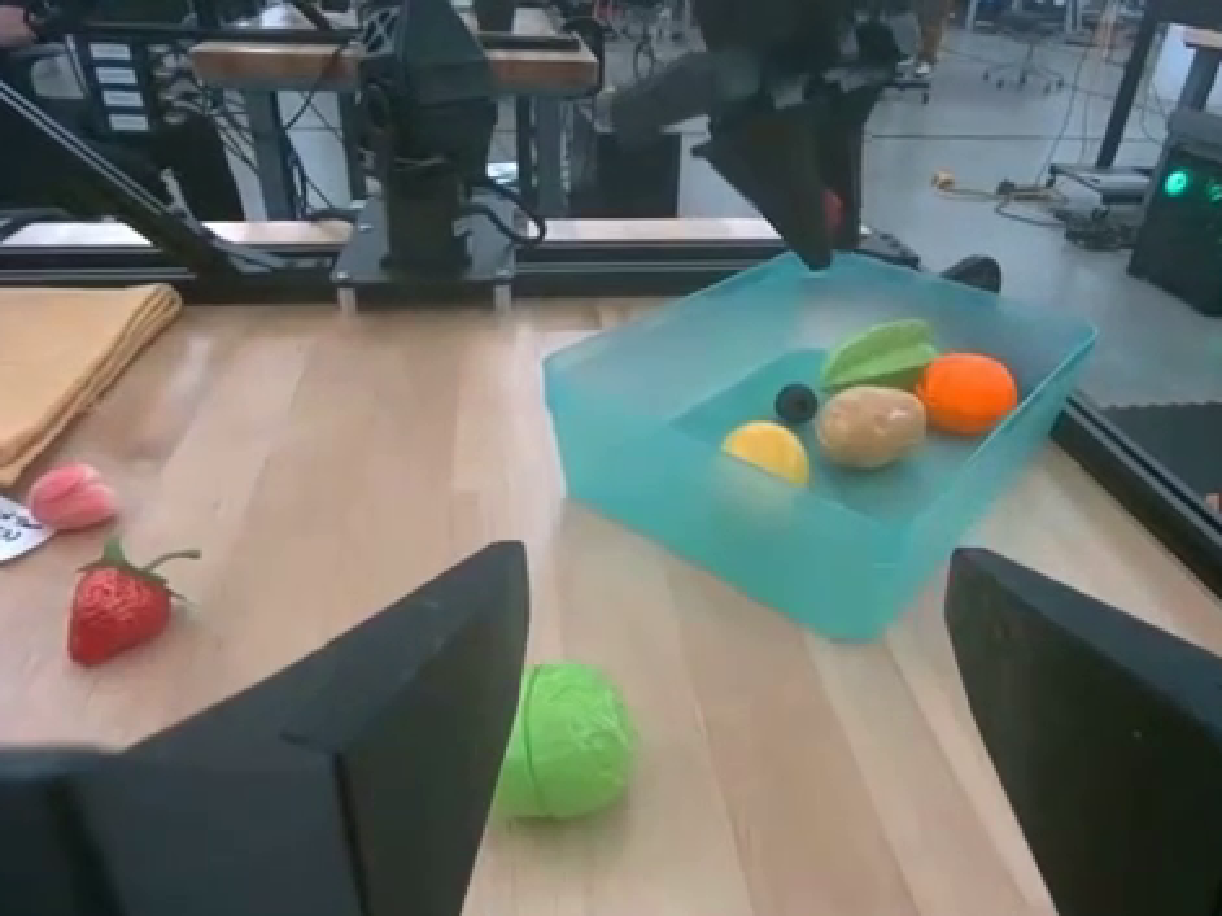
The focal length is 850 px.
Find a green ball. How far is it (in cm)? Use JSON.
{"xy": [569, 761], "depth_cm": 25.2}
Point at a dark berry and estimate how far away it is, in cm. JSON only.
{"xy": [795, 403], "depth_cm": 46.8}
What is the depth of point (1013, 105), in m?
4.651
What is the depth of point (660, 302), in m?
0.632
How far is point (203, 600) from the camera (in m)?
0.340
